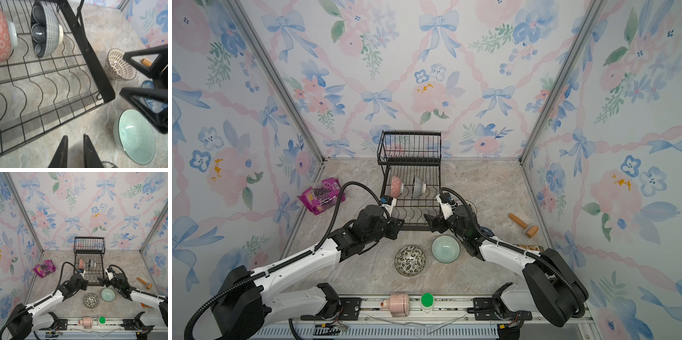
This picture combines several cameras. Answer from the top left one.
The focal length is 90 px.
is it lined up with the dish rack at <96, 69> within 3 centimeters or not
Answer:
no
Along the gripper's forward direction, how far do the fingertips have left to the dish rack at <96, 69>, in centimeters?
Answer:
19.8 centimeters ahead.
